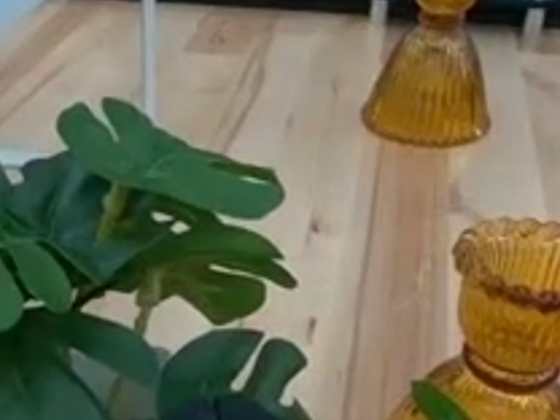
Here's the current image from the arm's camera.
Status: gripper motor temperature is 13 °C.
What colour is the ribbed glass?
Amber.
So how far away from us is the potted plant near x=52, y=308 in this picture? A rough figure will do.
Close to 14 cm.
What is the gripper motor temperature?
The gripper motor temperature is 13 °C.
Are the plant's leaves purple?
No, they're green.
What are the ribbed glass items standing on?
A wooden surface.
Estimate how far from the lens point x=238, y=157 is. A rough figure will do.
It's 48 cm away.
